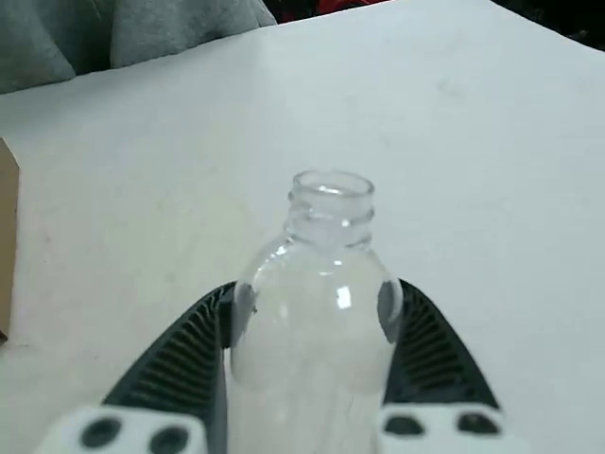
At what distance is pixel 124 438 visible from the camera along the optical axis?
70 millimetres

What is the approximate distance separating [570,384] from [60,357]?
25.9cm

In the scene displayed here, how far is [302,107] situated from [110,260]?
20.6 centimetres

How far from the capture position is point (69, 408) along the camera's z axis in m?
0.205

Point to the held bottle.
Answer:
(316, 274)

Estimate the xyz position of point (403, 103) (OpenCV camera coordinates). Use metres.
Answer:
(0.083, -0.111, 0.383)

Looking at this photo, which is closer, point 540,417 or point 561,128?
point 540,417

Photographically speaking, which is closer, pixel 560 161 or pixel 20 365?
pixel 20 365

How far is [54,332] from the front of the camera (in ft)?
0.762

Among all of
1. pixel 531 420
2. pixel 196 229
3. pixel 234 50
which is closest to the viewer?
pixel 531 420

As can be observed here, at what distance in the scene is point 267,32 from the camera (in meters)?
0.474

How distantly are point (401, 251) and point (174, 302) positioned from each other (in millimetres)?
141

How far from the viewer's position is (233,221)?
0.288 m

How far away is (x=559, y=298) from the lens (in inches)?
9.60

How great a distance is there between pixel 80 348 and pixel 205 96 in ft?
0.810

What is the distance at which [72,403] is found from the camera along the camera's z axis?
0.206 m

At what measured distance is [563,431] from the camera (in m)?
0.195

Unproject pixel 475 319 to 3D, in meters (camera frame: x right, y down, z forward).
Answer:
(0.090, 0.050, 0.235)
